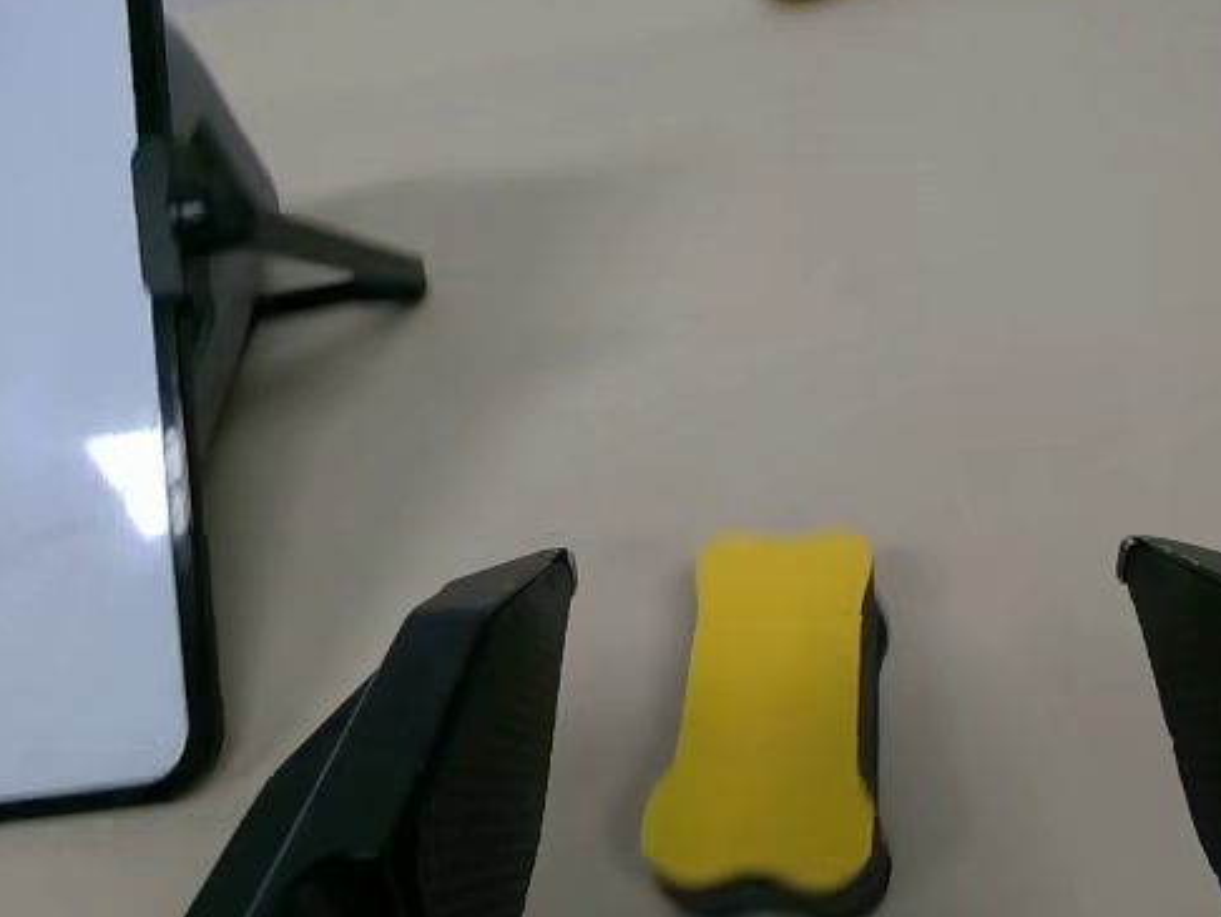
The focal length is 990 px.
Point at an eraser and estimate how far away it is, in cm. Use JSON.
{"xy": [772, 722], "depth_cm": 16.7}
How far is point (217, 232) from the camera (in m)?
0.19
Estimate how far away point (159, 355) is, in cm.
19.1
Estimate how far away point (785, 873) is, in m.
0.15
